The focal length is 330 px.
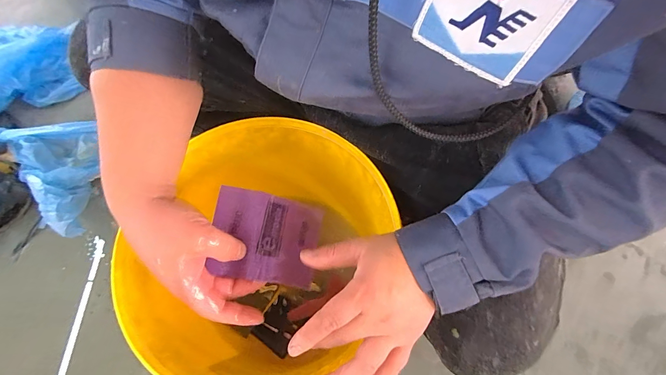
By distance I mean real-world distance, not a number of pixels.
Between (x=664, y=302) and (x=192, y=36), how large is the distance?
2.892ft

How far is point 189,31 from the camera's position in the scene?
0.303 meters

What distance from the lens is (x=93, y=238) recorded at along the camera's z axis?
2.380 feet

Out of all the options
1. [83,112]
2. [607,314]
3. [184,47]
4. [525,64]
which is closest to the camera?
[525,64]

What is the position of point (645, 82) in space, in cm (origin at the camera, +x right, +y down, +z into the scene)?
(18.1, -6.1, 18.9)

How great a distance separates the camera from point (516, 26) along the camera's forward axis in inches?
6.33

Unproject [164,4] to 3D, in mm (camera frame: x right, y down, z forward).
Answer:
(-145, -157, 282)

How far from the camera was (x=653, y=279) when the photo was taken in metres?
0.632

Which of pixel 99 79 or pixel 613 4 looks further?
pixel 99 79

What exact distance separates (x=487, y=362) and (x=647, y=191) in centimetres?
21.4

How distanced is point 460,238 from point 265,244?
0.611 feet

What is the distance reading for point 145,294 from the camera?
361 millimetres

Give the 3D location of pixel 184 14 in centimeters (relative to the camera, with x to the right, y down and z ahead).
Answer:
(-13.4, -15.7, 29.6)

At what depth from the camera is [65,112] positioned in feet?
2.709

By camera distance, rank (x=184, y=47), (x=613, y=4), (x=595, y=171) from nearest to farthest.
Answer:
(x=613, y=4), (x=595, y=171), (x=184, y=47)

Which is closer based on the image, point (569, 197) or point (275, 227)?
point (569, 197)

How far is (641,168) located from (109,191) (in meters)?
0.396

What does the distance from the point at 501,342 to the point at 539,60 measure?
27.1 centimetres

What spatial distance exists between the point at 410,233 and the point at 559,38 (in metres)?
0.178

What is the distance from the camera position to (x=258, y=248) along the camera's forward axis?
1.092ft

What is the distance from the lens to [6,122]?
0.809 metres

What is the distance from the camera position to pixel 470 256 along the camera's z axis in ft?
0.861

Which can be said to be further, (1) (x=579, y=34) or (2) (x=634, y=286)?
(2) (x=634, y=286)
